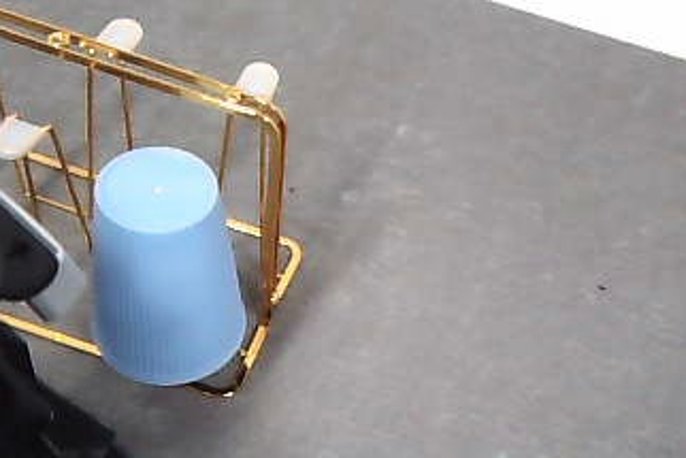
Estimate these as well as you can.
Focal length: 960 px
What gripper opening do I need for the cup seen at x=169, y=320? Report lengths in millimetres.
67 mm.

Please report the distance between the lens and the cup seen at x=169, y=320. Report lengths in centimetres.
46.9 cm.

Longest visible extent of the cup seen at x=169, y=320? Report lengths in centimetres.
12.4 cm.

